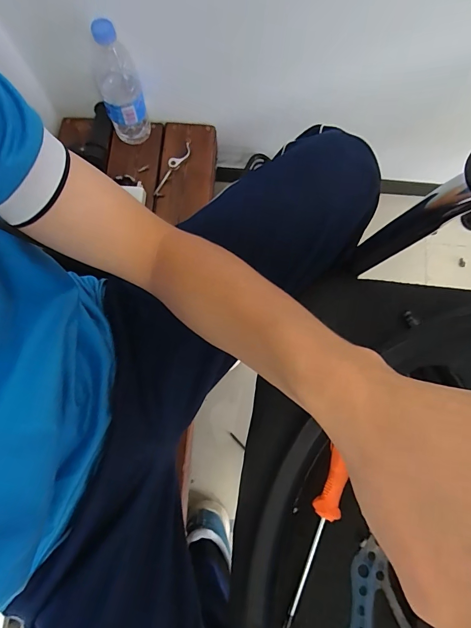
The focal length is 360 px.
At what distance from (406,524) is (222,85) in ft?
2.04

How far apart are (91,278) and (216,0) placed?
13.78 inches

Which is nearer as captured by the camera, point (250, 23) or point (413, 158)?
point (250, 23)

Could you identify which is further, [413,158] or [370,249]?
[413,158]

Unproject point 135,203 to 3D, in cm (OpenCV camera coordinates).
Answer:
(-8.5, -9.3, 30.4)

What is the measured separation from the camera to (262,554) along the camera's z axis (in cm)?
33.8

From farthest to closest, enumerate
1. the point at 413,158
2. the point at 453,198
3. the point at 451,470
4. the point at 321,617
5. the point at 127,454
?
1. the point at 413,158
2. the point at 127,454
3. the point at 321,617
4. the point at 453,198
5. the point at 451,470

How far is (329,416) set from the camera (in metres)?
0.16

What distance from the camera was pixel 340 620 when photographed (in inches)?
12.12

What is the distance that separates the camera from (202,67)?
52.9 cm

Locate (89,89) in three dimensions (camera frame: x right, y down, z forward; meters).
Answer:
(-0.257, -0.393, 0.630)

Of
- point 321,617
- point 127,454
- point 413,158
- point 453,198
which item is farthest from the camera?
point 413,158

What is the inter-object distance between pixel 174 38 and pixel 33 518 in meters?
0.57

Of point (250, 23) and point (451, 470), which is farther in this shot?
point (250, 23)

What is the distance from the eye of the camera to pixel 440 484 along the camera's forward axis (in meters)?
0.12

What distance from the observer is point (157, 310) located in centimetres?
43.0

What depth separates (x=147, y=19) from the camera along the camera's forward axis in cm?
47.1

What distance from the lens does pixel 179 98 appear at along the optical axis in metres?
0.62

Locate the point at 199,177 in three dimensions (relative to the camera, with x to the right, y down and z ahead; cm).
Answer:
(-6.6, -24.9, 65.8)

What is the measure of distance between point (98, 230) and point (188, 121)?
1.661 ft

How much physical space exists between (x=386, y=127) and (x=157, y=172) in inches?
17.90

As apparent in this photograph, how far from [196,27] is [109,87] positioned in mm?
205

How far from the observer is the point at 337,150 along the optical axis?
0.34 metres
